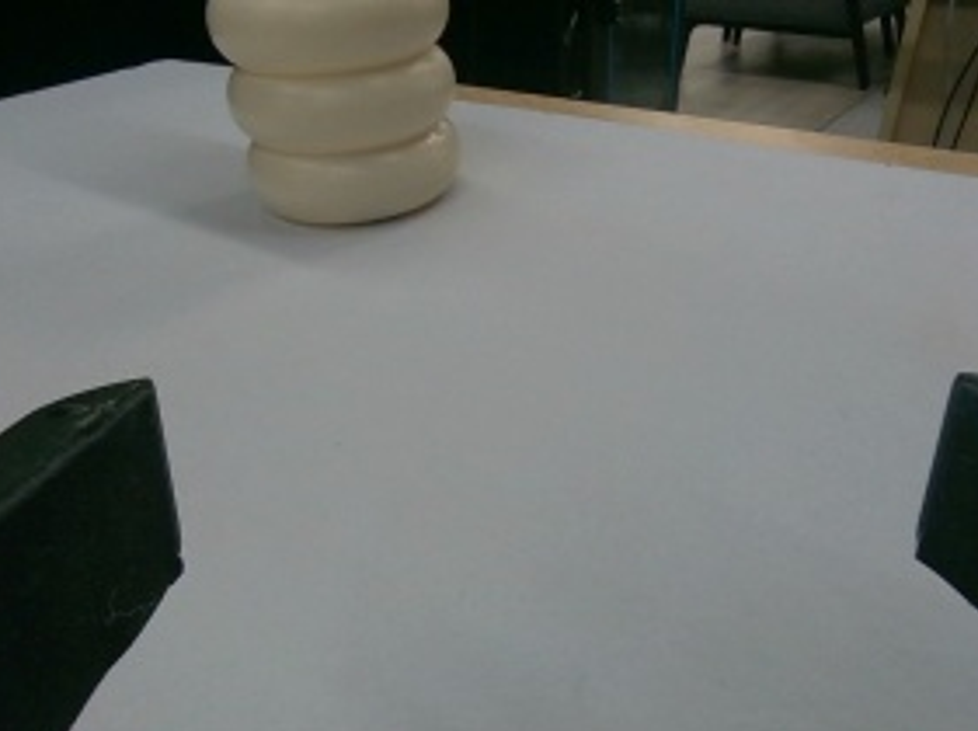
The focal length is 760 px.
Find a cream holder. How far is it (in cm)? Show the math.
Position in the image: (342, 78)
Opposite edges: (234, 111), (443, 111)
Apparent span = 443 - 234 = 209 px
Physical span: about 9.1 cm
Depth = focal length * physical span / apparent span = 760 * 9.1 / 209 = 33.1 cm
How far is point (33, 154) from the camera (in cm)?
46.9
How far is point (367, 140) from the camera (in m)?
0.324
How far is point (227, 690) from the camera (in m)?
0.158
